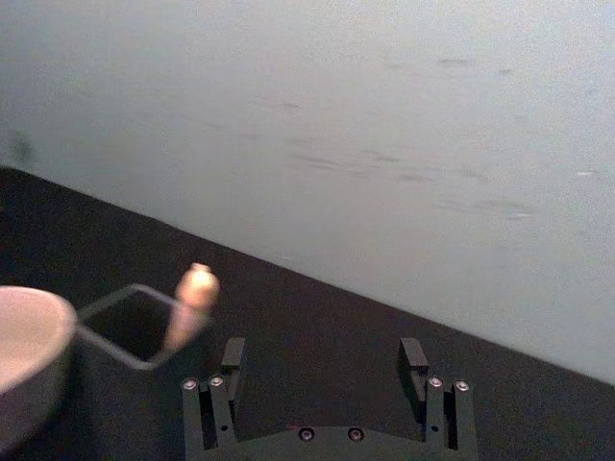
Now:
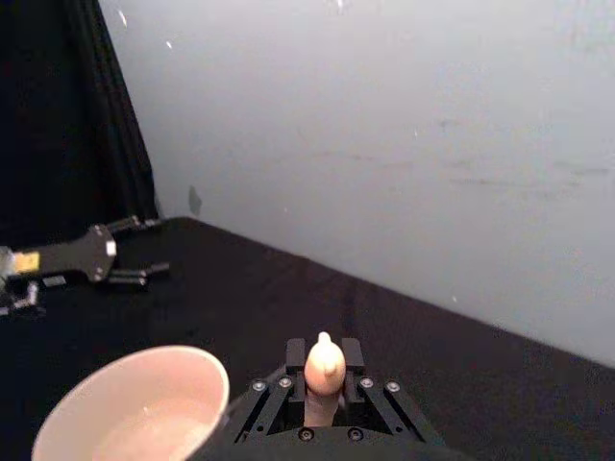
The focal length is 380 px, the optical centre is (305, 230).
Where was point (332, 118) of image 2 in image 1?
[191, 83]
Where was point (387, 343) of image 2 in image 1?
[226, 293]
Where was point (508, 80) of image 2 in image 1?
[338, 78]
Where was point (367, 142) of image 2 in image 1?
[222, 112]
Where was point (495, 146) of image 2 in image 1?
[325, 130]
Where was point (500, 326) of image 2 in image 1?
[320, 280]
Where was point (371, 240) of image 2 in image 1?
[219, 204]
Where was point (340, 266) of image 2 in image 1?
[188, 228]
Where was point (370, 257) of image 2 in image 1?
[217, 221]
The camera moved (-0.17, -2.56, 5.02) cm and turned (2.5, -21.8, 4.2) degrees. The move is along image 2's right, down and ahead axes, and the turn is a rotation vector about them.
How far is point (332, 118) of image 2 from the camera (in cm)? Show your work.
Match in image 1: (191, 83)
Lens distortion: small
With the camera's turn undone = (191, 83) rotated by (-2.5, 21.8, -4.2) degrees = (330, 111)
Disparity in y = 111 − 118 = -7 px, too small to triangulate
Depth by eye ≈ 49.7 cm
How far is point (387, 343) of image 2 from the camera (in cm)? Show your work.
Match in image 1: (226, 293)
Lens distortion: small
With the camera's turn undone = (226, 293) rotated by (-2.5, 21.8, -4.2) degrees = (378, 310)
Disparity in y = 310 − 343 = -33 px
Pixels from centre = 310 − 230 = 80 px
Depth = (focal length × move down − pixels from centre × move ahead) / disparity = (380 × (-2.56) − 80 × 5.02) / (-33) = (-972.8 − 401.6) / (-33) = -1374.4 / (-33) = 41.6 cm
